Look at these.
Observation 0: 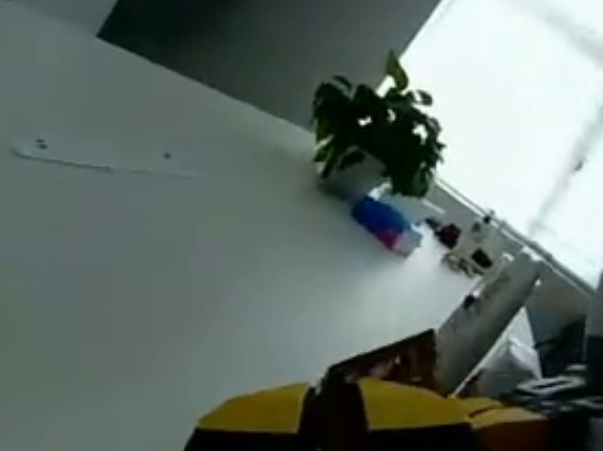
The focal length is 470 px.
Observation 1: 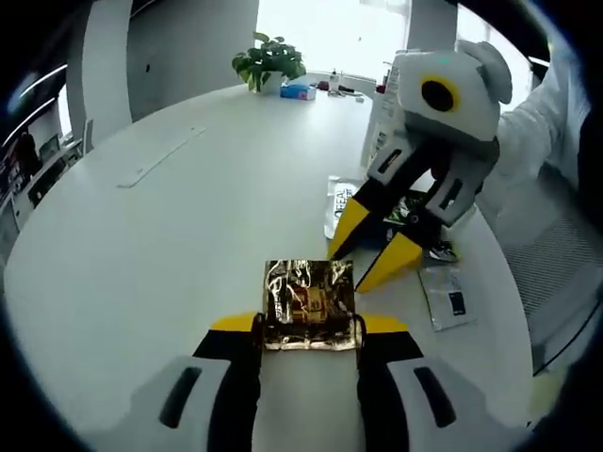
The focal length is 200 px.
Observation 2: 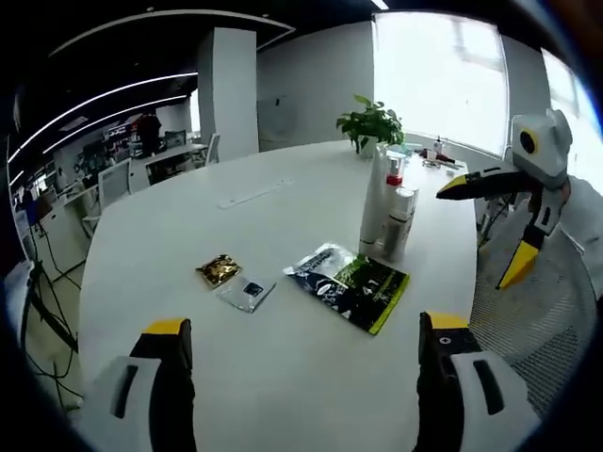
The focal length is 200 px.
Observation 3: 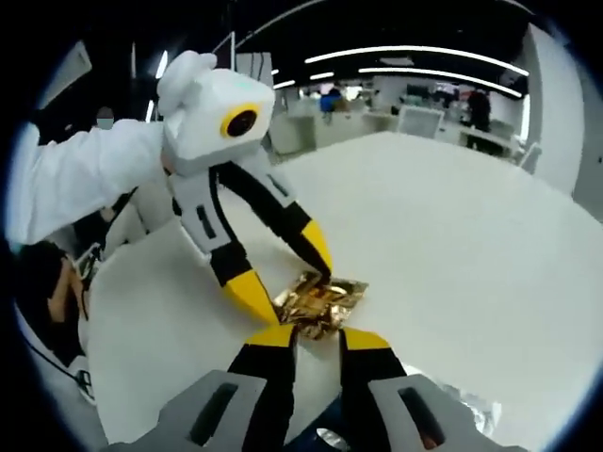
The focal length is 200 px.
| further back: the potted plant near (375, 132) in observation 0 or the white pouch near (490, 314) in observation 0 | The potted plant. |
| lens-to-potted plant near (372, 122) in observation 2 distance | 36.0in. |
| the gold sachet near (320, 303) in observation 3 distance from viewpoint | 5.6in. |
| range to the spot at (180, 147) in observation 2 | 91.0in. |
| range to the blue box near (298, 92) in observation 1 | 28.0in. |
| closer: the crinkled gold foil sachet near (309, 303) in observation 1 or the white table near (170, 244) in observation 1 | The crinkled gold foil sachet. |
